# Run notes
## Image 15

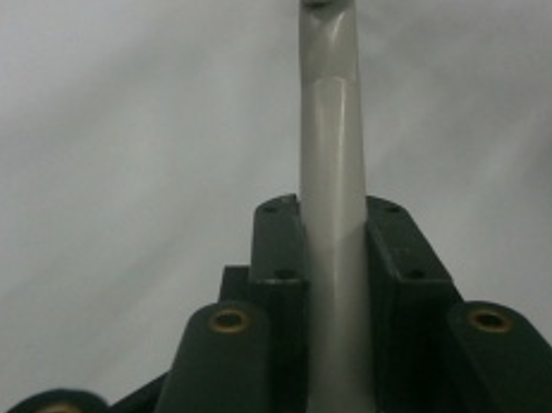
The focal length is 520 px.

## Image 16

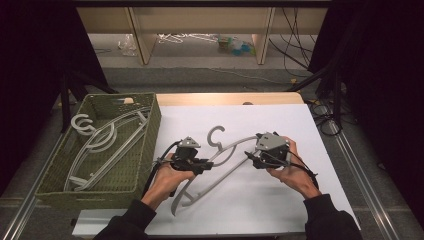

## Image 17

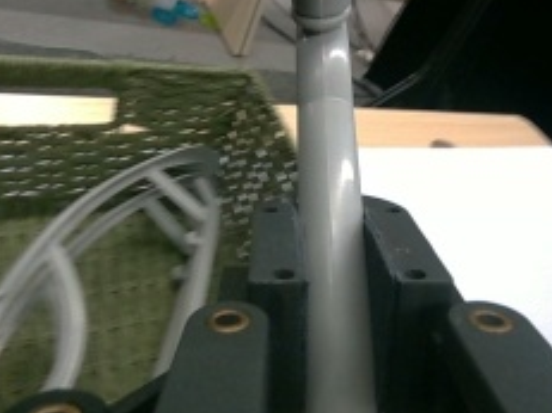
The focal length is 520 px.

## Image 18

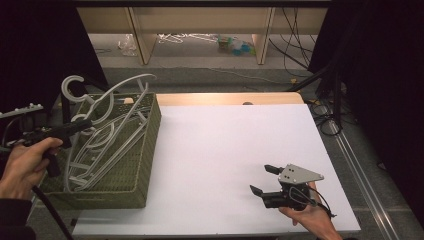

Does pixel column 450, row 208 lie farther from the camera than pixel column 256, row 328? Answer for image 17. Yes
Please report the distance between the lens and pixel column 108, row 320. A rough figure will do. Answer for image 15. I'd say 17 cm.
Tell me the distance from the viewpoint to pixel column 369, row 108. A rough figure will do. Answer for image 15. Roughly 24 cm from the viewpoint.
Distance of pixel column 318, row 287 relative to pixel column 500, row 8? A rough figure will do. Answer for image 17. They're about 160 cm apart.
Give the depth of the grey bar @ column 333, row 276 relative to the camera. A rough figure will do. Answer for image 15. Depth: 9 cm.
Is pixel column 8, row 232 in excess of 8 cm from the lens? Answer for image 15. Yes
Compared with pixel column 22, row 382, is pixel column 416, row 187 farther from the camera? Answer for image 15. Yes
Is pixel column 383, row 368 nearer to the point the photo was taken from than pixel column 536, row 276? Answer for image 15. Yes
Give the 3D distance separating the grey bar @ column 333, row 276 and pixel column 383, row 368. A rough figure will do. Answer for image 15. Around 2 cm.
